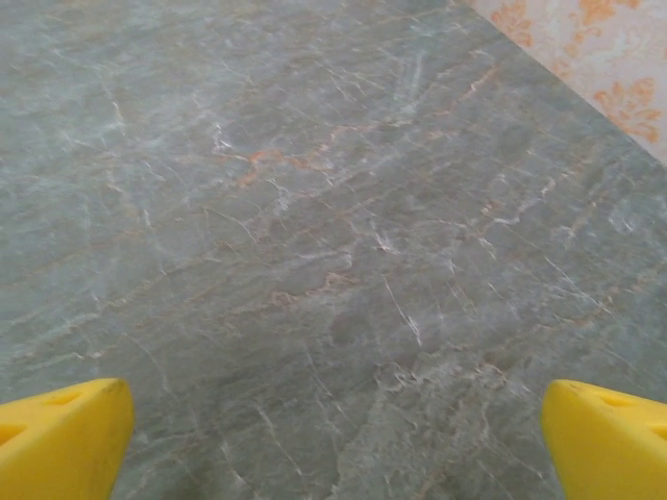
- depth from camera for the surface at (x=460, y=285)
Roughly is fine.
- Looks like 169 millimeters.
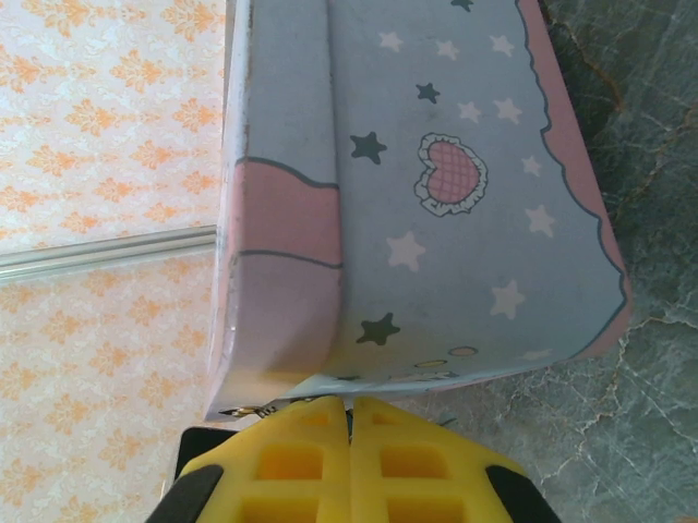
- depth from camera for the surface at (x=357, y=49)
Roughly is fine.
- Looks like 86 millimeters.
